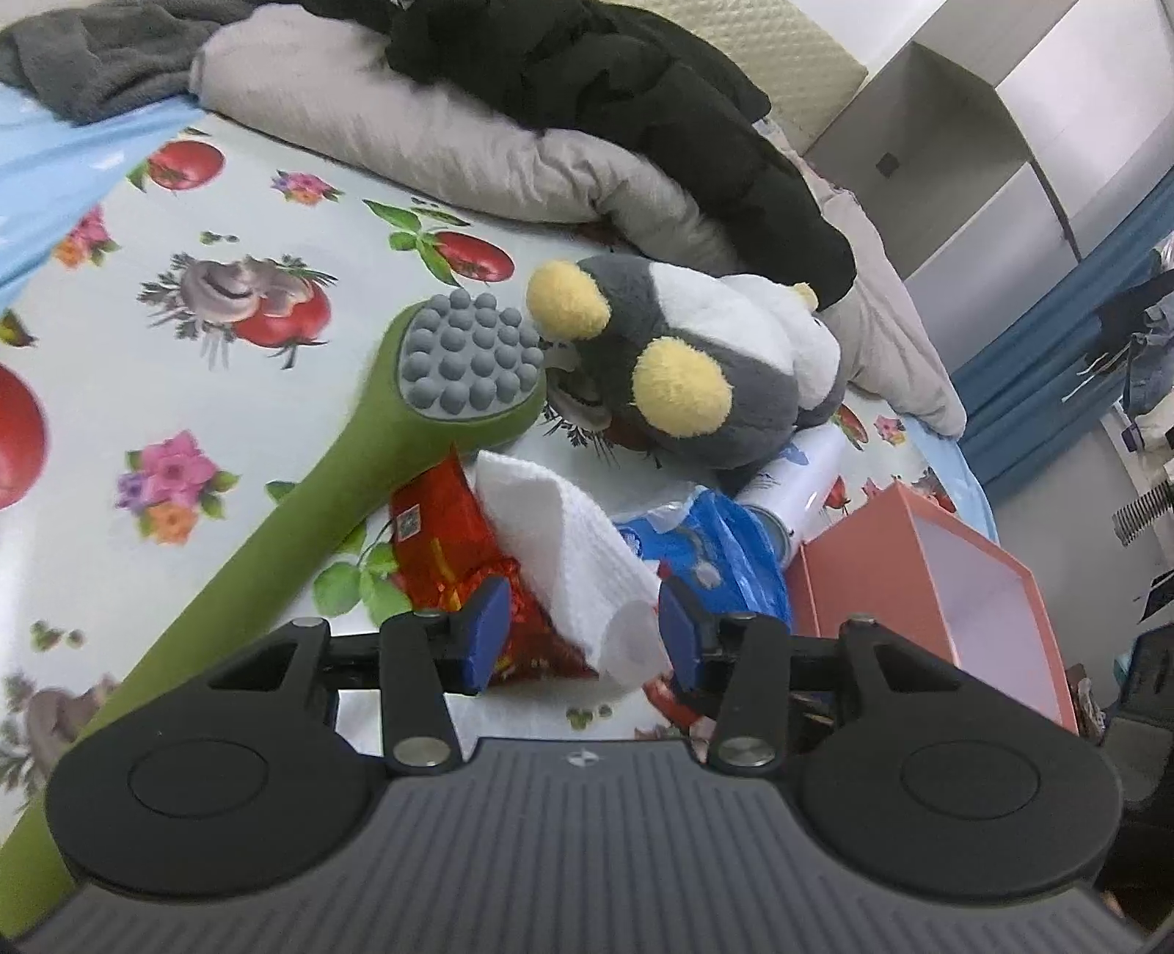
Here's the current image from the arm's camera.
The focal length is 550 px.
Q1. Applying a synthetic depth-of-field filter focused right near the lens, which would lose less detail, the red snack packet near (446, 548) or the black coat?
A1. The red snack packet.

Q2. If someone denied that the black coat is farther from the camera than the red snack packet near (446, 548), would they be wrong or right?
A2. Wrong.

